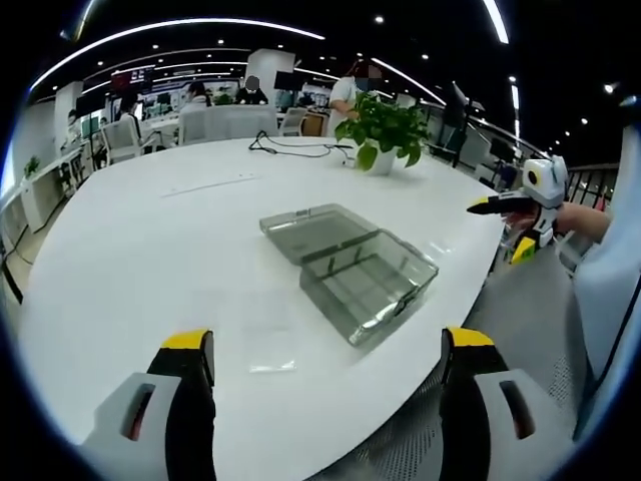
**Question:** How much distance separates the camera from point [169, 351]?
**Answer:** Approx. 66 mm

**Question:** How far from the camera would you say point [362, 308] is?
**Answer:** Approx. 252 mm

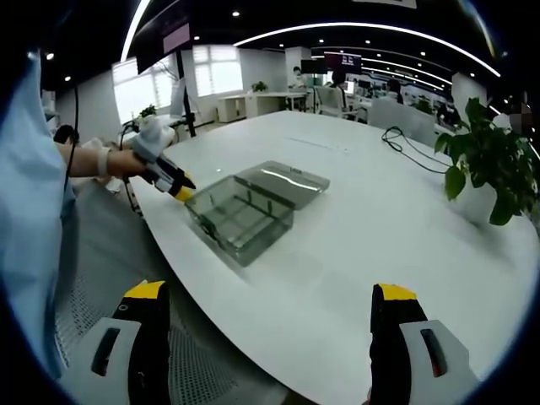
**Question:** How much distance separates the camera from point [303, 267]?
**Answer:** Approx. 231 mm

**Question:** How far from the camera would you say point [265, 54] is?
**Answer:** Approx. 4280 mm

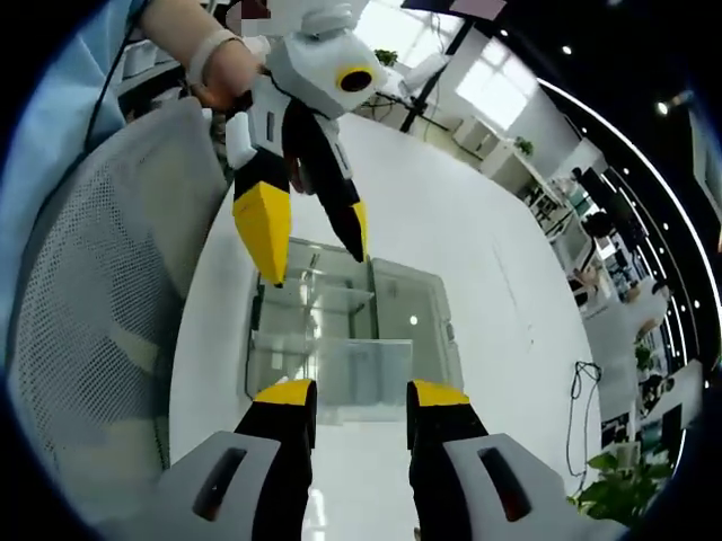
**Question:** How much distance separates the camera from point [531, 167]?
**Answer:** Approx. 2822 mm

**Question:** How far from the camera would you say point [551, 267] is?
**Answer:** Approx. 697 mm

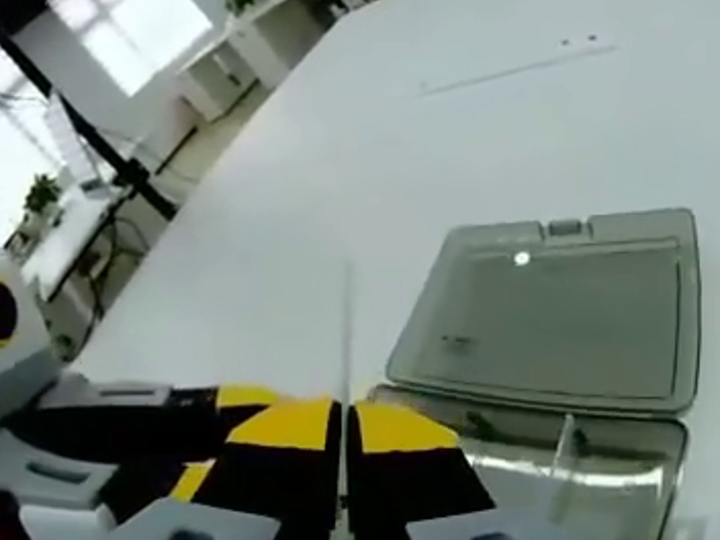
**Question:** How much distance separates the camera from point [254, 338]?
**Answer:** Approx. 391 mm

**Question:** How far from the camera would you say point [434, 248] is?
**Answer:** Approx. 332 mm

